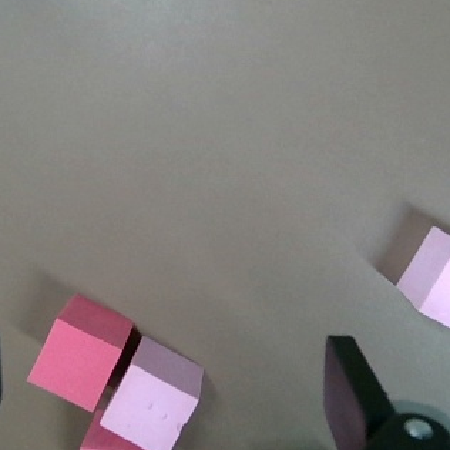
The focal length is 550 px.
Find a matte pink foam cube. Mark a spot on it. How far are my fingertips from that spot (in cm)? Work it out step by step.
Where the fingertips would meet: at (163, 364), depth ≈ 16.4 cm
Matte pink foam cube: at (77, 359), depth ≈ 44.5 cm
Ahead = object depth − fingertip depth = 44.5 − 16.4 = 28.1 cm
Right of the fingertips ≈ -8.7 cm
Down from the fingertips ≈ 10.3 cm
Distance = √(ahead² + right² + down²) = √(28.1² + (-8.7)² + 10.3²) = 31.2 cm
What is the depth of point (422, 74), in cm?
47.2
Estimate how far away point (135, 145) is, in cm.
48.9
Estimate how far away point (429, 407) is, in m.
0.493
